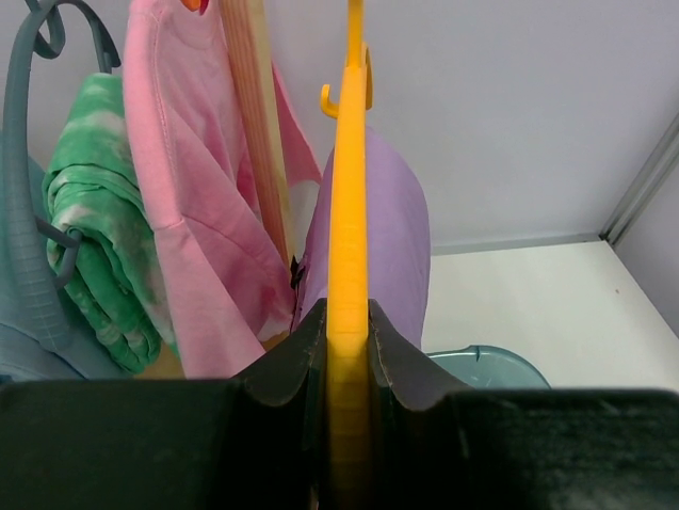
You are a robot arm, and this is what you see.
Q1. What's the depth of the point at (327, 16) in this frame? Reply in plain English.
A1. Its depth is about 49.1 cm.

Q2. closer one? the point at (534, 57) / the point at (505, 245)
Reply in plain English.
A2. It looks like the point at (534, 57) is nearer.

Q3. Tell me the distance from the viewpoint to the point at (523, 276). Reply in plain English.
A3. About 75.1 cm from the camera.

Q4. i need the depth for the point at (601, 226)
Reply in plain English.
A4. Approximately 83.0 cm.

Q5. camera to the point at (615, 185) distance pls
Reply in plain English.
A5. Somewhere near 75.0 cm.

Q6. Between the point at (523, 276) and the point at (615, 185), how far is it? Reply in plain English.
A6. Best guess: 24.0 cm.

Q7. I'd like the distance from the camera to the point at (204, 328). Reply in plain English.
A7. Close to 25.6 cm.

